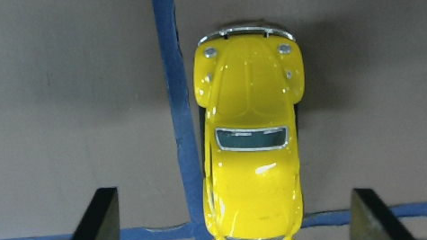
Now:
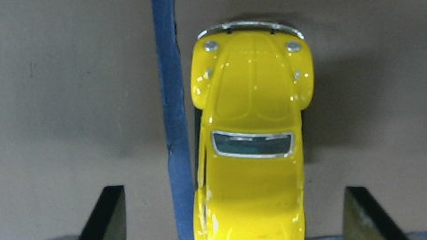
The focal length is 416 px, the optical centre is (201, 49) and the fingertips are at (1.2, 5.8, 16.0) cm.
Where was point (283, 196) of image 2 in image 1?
[281, 182]
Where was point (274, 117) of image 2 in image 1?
[270, 113]
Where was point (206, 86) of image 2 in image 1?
[208, 88]
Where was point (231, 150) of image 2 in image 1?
[233, 145]
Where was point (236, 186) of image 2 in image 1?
[239, 176]
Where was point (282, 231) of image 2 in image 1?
[282, 212]
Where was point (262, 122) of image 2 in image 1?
[260, 118]
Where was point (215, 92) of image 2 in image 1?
[216, 92]
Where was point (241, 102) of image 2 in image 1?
[240, 101]
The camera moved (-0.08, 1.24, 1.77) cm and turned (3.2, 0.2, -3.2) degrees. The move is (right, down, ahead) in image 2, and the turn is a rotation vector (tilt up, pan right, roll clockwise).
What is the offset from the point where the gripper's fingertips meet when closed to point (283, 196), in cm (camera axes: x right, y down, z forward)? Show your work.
Match in image 1: (281, 182)
Lens distortion: small
Without the rotation = (281, 182) rotated by (-3.2, -0.2, 3.2) degrees = (273, 212)
Shift in y = 212 - 196 = 16 px
Pixels from centre = 212 - 49 = 163 px
Depth = (focal length * move down - pixels from centre * move ahead) / shift = (416 * 1.24 - 163 * 1.77) / 16 = (515.84 - 288.51) / 16 = 227.33 / 16 = 14.2 cm
Right of the camera = (x - centre x) * depth / focal length = (283 - 201) * 14.2 / 416 = 2.8 cm
Down from the camera = (y - centre y) * depth / focal length = (196 - 49) * 14.2 / 416 = 5.0 cm
From the fingertips = (right, down, depth) - fingertips = (2.8, 5.0, 14.2) - (1.2, 5.8, 16.0) = (1.6, -0.8, -1.8) cm
Would the fingertips close on that exact spot? yes
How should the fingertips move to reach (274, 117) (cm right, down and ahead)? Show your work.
Match in image 1: (270, 113)
Lens distortion: small
Without the rotation = (270, 113) rotated by (-3.2, -0.2, 3.2) degrees = (265, 141)
Shift in y = 141 - 117 = 24 px
Pixels from centre = 141 - 49 = 92 px
Depth = (focal length * move down - pixels from centre * move ahead) / shift = (416 * 1.24 - 92 * 1.77) / 24 = (515.84 - 162.84) / 24 = 353 / 24 = 14.7 cm
Right of the camera = (x - centre x) * depth / focal length = (274 - 201) * 14.7 / 416 = 2.6 cm
Down from the camera = (y - centre y) * depth / focal length = (117 - 49) * 14.7 / 416 = 2.4 cm
From the fingertips = (right, down, depth) - fingertips = (2.6, 2.4, 14.7) - (1.2, 5.8, 16.0) = (1.4, -3.4, -1.3) cm
Would the fingertips close on that exact spot? no
